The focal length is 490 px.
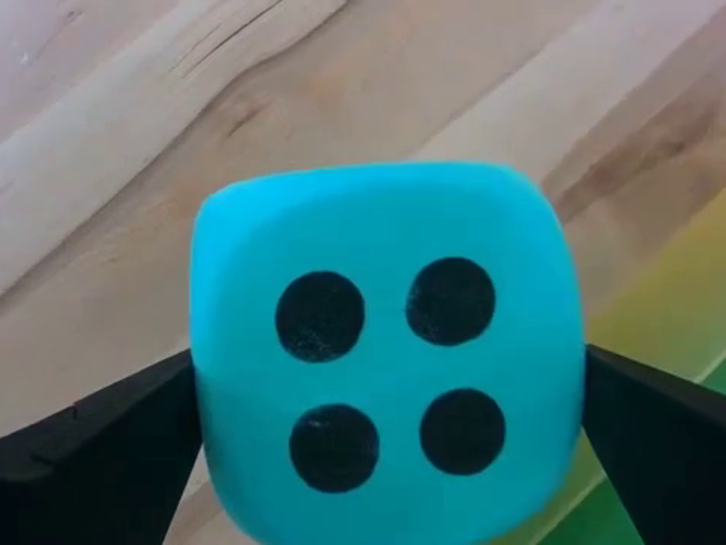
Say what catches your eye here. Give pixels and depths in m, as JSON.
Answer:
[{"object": "teal die", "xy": [383, 351], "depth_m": 0.092}]

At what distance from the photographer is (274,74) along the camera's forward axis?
0.539 ft

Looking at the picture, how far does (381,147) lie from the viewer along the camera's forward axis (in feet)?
0.555

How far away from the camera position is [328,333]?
0.299 ft

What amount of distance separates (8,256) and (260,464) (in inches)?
4.96

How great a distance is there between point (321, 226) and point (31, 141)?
0.416 ft

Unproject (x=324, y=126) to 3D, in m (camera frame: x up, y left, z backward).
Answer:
(0.050, 0.013, -0.167)

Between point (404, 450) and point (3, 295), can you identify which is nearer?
point (404, 450)

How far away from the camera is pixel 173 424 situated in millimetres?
85

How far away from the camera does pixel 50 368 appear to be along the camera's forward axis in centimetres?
16.1

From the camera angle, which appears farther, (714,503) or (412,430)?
(412,430)

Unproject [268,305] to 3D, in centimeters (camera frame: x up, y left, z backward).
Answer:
(-0.6, 1.7, -9.0)

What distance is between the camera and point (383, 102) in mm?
168

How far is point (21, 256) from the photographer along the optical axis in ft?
0.519

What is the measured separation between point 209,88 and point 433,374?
124mm

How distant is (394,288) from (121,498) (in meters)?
0.055

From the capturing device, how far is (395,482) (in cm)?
9.4

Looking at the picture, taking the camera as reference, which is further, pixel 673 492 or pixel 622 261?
pixel 622 261
